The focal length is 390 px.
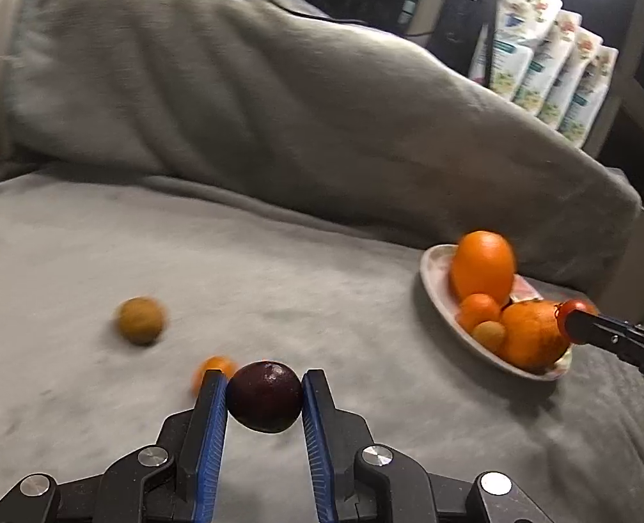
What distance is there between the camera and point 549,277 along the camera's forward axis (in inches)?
20.21

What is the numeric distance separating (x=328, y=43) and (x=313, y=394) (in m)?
0.29

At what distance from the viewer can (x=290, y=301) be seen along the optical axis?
0.29 meters

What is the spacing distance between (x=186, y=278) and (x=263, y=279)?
0.196 feet

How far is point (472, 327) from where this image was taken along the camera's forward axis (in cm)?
32.0

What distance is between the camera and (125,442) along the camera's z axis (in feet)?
0.51

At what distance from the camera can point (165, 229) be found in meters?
0.30

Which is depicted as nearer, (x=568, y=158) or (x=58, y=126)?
(x=58, y=126)

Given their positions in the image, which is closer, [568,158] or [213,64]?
[213,64]

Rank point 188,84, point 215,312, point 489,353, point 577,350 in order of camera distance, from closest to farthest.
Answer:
point 215,312 → point 489,353 → point 188,84 → point 577,350

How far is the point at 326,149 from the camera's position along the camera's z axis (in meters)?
0.35

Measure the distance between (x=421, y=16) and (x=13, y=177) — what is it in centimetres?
110.4

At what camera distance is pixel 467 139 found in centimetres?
36.5

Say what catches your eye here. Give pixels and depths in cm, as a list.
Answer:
- dark plum (263, 396): 10.5 cm
- blanket (16, 399): 14.4 cm

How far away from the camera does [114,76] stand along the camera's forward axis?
28.5cm

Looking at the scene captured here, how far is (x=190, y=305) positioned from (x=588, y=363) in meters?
0.44

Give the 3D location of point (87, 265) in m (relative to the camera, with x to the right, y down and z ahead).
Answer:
(-0.162, 0.001, 0.239)

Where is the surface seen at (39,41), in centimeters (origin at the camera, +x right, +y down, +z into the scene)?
(-23.1, -19.7, 23.3)
